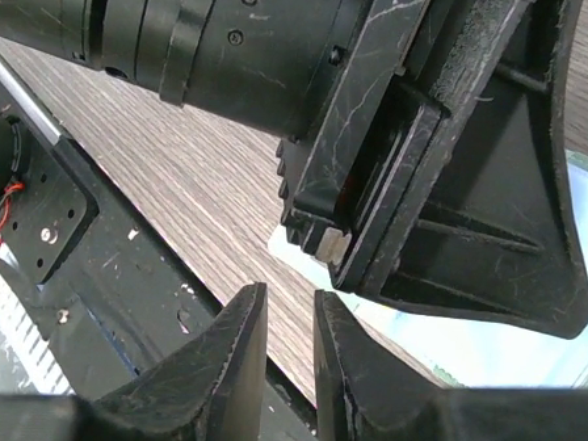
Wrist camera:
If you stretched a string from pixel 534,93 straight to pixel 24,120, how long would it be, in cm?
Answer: 36.6 cm
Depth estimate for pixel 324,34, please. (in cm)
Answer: 12.8 cm
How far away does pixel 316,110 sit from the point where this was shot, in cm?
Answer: 13.8 cm
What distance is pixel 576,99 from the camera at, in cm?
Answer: 22.6 cm
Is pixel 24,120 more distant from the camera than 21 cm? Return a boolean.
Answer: true
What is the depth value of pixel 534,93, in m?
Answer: 0.132 m
